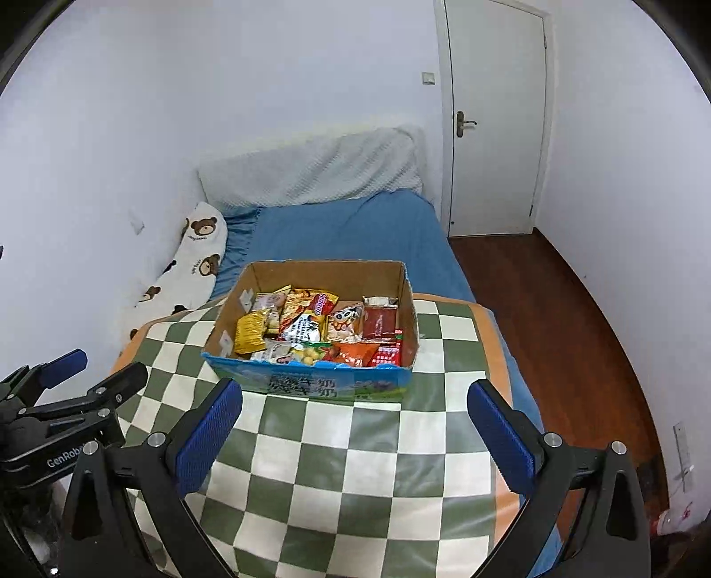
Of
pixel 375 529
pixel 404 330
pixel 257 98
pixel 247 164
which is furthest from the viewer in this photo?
pixel 247 164

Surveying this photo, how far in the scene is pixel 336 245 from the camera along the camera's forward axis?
1335mm

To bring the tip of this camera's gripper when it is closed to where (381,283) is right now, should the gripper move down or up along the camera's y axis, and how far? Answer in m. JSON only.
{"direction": "up", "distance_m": 0.071}

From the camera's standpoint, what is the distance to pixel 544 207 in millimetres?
1741

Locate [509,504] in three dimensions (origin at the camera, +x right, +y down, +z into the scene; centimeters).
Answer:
(24.4, 31.9, 28.7)

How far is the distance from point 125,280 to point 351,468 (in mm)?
1266

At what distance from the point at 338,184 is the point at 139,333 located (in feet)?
4.720

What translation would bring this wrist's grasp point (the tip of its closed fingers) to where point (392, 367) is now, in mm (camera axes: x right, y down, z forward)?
(52, 54, 231)

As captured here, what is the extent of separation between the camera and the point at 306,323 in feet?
1.719

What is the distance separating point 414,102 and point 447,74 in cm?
30.9

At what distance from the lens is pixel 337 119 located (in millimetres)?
1418

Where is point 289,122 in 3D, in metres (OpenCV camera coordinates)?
(-0.390, -1.097, 1.408)

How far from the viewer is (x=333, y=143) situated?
1.483 m

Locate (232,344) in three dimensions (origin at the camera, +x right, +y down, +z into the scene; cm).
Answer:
(-23.4, 8.5, 49.2)

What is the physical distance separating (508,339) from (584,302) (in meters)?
0.812

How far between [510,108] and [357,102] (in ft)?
3.410

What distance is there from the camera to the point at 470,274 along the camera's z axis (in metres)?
1.730

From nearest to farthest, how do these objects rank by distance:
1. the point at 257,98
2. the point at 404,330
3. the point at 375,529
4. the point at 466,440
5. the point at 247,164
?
the point at 375,529, the point at 466,440, the point at 404,330, the point at 257,98, the point at 247,164

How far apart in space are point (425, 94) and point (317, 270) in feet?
4.901

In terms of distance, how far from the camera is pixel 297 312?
0.539 metres

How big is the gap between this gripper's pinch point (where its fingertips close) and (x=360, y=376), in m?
0.259

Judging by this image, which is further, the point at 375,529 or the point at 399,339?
the point at 399,339

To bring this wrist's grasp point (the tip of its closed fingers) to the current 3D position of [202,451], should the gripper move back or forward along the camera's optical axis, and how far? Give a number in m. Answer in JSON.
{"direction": "back", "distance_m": 0.057}

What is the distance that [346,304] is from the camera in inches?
23.63

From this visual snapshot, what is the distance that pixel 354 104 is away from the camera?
1.351 meters

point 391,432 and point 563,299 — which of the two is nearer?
point 391,432

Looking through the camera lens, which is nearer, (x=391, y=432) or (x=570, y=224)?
(x=391, y=432)
